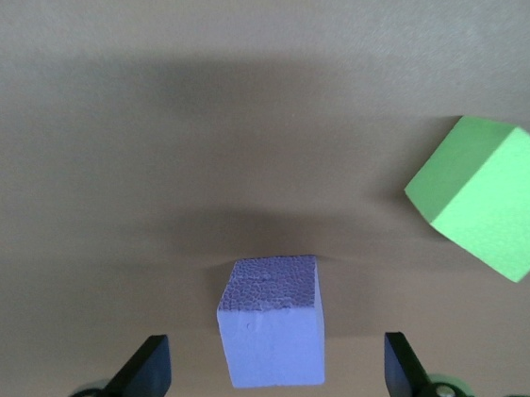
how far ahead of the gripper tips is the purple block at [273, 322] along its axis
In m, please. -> Approximately 0.043 metres
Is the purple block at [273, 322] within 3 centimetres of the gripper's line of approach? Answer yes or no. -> Yes
